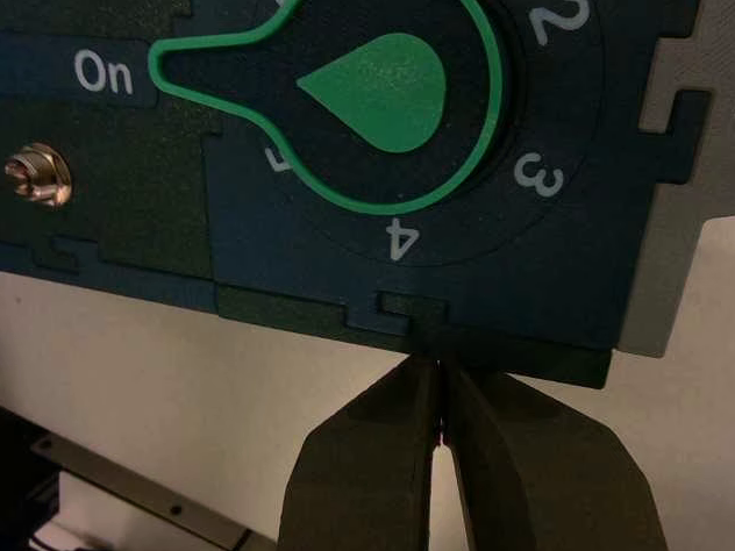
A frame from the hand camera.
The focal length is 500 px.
Estimate depth: pixel (149, 335). Answer in metres. Tell me briefly.

That's 0.269 m.

From this vantage point, how far off is pixel (178, 502), in metres? Tell me briefly.

It's roughly 0.450 m from the lens.

Could you estimate how far pixel (194, 338) is from the camera, in metres? Tell me briefly.

Estimated at 0.259 m.

What's the camera's distance to pixel (701, 372), in metres? Tell me briefly.

Depth: 0.177 m.

